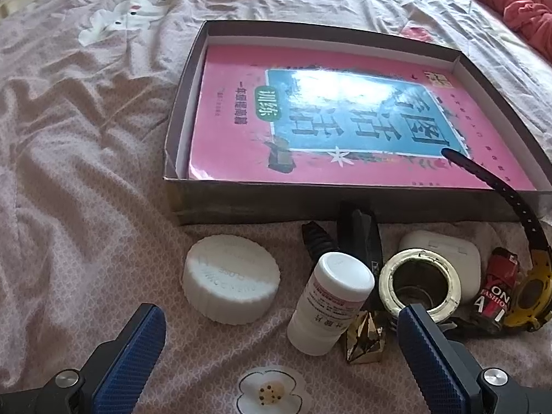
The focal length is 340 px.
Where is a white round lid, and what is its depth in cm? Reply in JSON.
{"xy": [230, 277], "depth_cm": 16.9}
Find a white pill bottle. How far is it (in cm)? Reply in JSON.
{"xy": [340, 284], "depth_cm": 13.9}
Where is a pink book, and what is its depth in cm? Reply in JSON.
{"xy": [288, 116], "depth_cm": 26.1}
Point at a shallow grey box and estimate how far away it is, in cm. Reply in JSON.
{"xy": [196, 200], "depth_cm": 18.2}
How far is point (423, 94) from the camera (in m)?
0.315
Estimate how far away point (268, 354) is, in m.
0.160
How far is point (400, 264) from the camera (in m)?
0.169
